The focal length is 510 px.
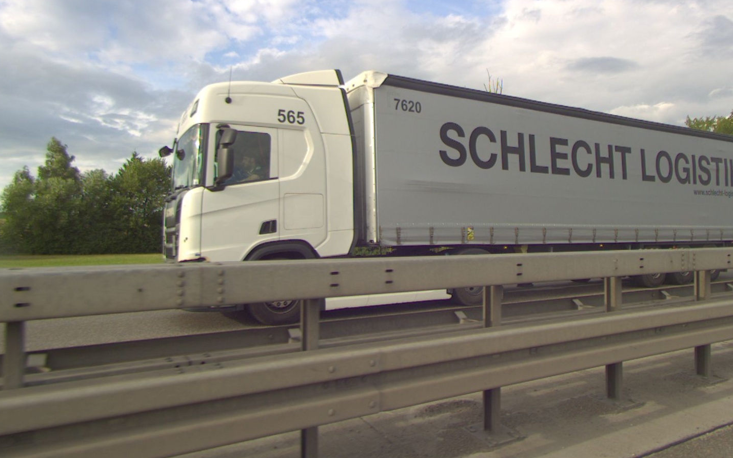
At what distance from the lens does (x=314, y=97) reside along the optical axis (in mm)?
8058

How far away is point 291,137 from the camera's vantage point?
7811 millimetres

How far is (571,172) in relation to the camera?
1089 centimetres

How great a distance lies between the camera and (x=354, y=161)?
8290 millimetres

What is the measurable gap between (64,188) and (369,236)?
228 feet

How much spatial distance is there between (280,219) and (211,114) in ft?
5.82

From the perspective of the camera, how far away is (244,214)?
293 inches

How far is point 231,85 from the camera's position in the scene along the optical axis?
7457mm

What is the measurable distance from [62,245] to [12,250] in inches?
212

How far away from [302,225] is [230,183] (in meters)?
1.23

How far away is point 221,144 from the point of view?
290 inches

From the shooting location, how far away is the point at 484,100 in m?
9.70

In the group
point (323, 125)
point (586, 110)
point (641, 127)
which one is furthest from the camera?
point (641, 127)

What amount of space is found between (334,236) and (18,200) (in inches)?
2697

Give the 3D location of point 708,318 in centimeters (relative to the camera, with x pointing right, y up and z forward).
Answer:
(290, -73, 421)

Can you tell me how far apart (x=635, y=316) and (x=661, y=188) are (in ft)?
34.6

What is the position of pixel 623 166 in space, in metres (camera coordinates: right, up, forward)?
(6.14, 1.42, 11.77)

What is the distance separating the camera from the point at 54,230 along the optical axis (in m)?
65.0

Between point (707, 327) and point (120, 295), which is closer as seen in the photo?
point (707, 327)

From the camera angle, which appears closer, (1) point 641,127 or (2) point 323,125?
(2) point 323,125

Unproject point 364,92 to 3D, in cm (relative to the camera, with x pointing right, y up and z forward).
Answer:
(-2, 222, 851)

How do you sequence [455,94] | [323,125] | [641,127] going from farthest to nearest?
[641,127] > [455,94] > [323,125]

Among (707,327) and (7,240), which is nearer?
(707,327)
